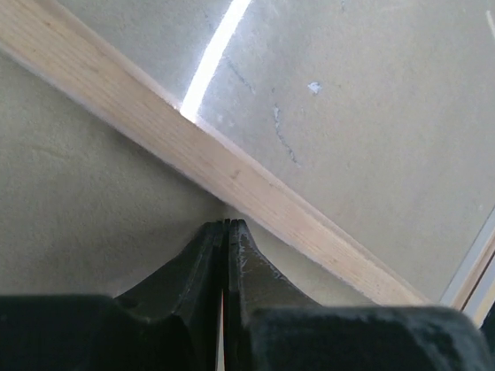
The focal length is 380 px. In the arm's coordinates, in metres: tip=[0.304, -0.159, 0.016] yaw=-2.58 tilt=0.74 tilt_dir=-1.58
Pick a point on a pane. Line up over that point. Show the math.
Pane: at (384, 79)
Where the gripper would land: (221, 225)
Gap right in the picture: about 0.086 m
Gap up in the picture: about 0.057 m
Picture right, in the arm's axes = (cos(yaw), sin(yaw)) = (cos(-2.58), sin(-2.58)) = (-0.846, -0.533)
Picture up, in the arm's axes = (-sin(yaw), cos(yaw)) = (0.533, -0.846)
Move = gap right * picture right + gap up * picture up = 0.086 * (-0.846, -0.533) + 0.057 * (0.533, -0.846) = (-0.042, -0.094) m
Goal = tip + move = (0.304, -0.159) + (-0.042, -0.094) = (0.262, -0.253) m
Distance to move = sqrt((-0.042)^2 + (-0.094)^2) = 0.103 m
Lined up already (within 0.02 m)? 0.103 >= 0.02, so no
